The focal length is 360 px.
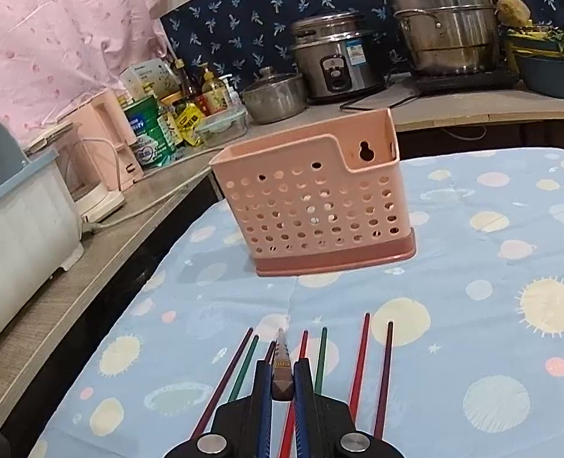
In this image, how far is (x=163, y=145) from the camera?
96.9 cm

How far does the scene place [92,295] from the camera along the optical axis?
1.416 feet

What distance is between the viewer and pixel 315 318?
33.5 cm

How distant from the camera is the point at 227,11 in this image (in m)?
1.171

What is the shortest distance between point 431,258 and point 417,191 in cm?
16.3

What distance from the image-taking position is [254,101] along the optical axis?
995mm

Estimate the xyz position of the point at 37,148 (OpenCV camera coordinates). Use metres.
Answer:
(-0.476, -0.176, 0.592)

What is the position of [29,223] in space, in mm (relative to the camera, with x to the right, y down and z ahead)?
(-358, -21, 433)

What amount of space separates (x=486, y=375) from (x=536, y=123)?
0.707 m

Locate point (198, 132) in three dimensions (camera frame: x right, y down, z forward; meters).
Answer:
(-0.224, -0.265, 0.953)

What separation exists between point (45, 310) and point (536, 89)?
1070 millimetres

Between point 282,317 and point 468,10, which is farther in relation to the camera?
point 468,10

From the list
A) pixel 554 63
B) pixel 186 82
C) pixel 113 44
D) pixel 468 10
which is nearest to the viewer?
pixel 554 63

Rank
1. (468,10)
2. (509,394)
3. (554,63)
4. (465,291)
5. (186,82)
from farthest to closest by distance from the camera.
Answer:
(186,82), (468,10), (554,63), (465,291), (509,394)

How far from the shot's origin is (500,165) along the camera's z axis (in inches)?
18.76

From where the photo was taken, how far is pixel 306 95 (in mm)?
1024

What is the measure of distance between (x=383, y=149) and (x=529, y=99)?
57.3 cm

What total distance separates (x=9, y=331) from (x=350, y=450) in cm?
54.2

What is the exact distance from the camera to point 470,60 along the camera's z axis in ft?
2.463

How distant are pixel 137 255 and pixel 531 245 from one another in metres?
0.566

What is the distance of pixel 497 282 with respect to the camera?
0.953 ft

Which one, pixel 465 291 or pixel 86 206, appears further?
pixel 86 206

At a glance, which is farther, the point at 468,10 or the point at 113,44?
the point at 113,44
